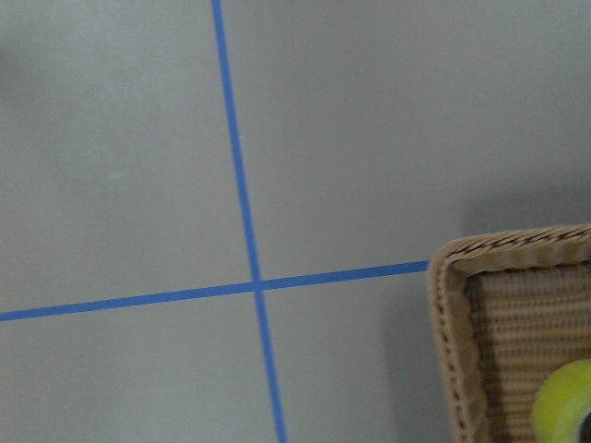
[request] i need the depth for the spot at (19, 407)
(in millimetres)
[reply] 499 millimetres
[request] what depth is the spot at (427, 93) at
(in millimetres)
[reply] 421 millimetres
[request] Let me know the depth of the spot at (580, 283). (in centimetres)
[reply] 38.1 centimetres
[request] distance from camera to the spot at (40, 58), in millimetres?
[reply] 504 millimetres
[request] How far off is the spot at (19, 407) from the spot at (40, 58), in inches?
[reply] 16.2 inches
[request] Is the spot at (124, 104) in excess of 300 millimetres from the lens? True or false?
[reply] true
